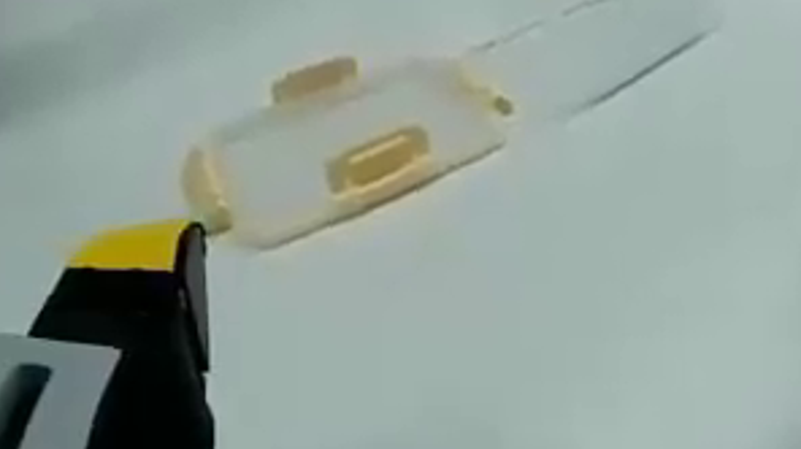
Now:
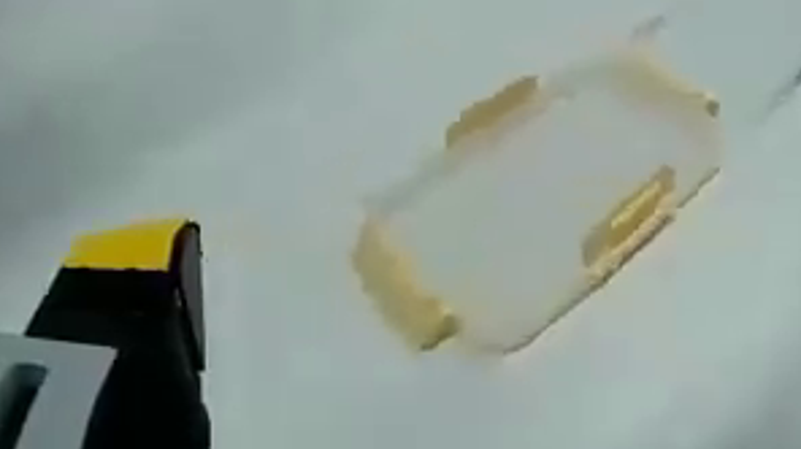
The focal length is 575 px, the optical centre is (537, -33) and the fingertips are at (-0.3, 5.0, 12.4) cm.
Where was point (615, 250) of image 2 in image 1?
[365, 187]
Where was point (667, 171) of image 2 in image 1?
[417, 131]
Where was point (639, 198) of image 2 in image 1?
[381, 146]
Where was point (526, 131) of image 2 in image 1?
[344, 105]
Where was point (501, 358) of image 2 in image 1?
[259, 252]
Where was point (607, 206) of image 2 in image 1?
[350, 148]
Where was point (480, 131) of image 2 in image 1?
[305, 97]
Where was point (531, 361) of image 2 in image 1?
[286, 258]
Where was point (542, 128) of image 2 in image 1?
[357, 105]
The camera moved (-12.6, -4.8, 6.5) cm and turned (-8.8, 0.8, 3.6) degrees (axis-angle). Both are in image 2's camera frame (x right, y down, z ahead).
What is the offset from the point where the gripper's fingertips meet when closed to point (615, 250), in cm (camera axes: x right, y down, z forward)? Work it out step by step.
Same point in image 1: (365, 187)
Lens distortion: too large to triangulate
Estimated depth ≈ 23.1 cm
Right of the camera ≈ 3.4 cm
Down from the camera ≈ 12.5 cm
From the fingertips = (right, down, depth) - fingertips = (3.4, 12.5, 23.1) - (-0.3, 5.0, 12.4) = (3.7, 7.5, 10.7) cm
Is that point where the fingertips would close? no
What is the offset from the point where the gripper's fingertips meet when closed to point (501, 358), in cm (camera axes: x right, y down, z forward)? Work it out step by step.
Same point in image 1: (259, 252)
Lens distortion: too large to triangulate
Estimated depth ≈ 19.9 cm
Right of the camera ≈ -1.5 cm
Down from the camera ≈ 16.3 cm
From the fingertips = (right, down, depth) - fingertips = (-1.5, 16.3, 19.9) - (-0.3, 5.0, 12.4) = (-1.2, 11.3, 7.5) cm
Is that point where the fingertips would close? no
